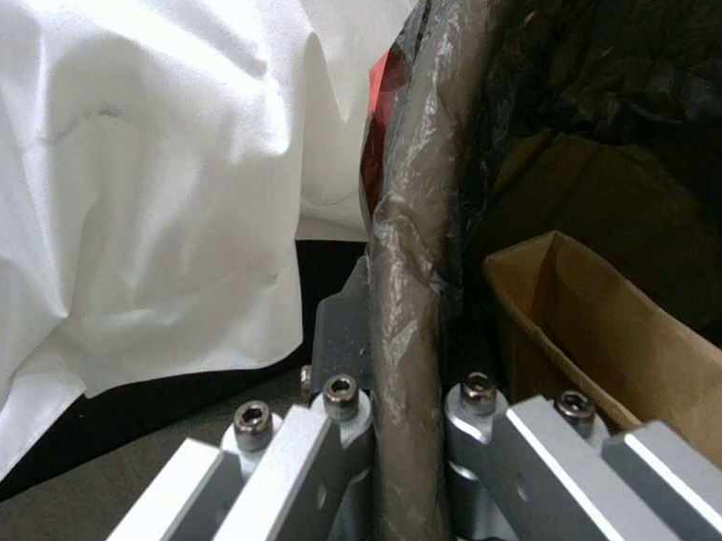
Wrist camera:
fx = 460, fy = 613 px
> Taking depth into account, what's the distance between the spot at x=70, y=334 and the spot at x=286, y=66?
13.8cm
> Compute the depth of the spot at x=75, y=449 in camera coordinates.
33.7cm
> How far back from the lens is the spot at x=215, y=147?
20.2cm
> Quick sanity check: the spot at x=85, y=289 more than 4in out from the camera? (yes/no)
Yes
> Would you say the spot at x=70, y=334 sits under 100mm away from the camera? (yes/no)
No
